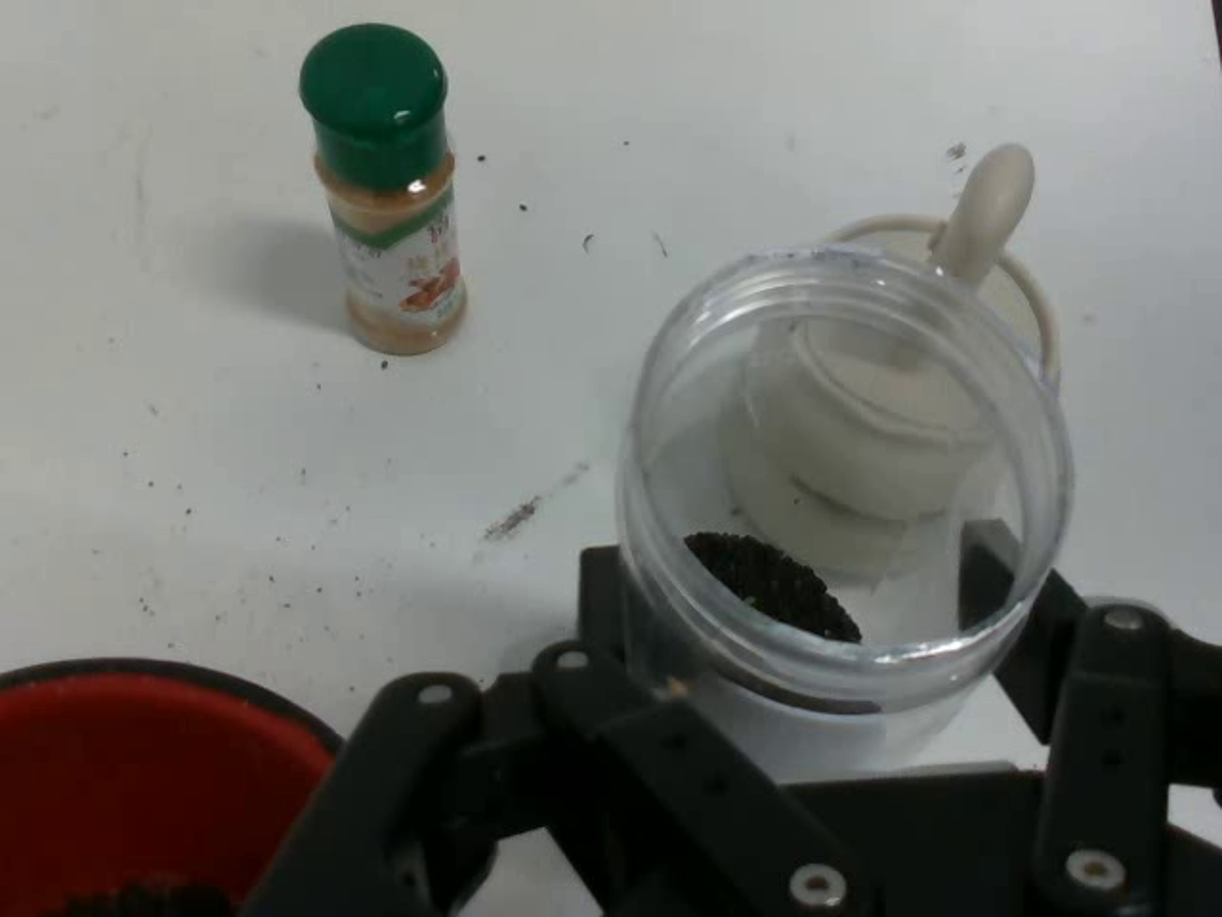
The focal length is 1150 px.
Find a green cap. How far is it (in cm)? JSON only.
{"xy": [371, 77], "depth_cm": 28.7}
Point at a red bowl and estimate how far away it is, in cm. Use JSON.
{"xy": [149, 772], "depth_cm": 26.5}
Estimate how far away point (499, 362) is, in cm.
37.1
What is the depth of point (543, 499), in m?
0.349
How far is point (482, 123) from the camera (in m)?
0.418
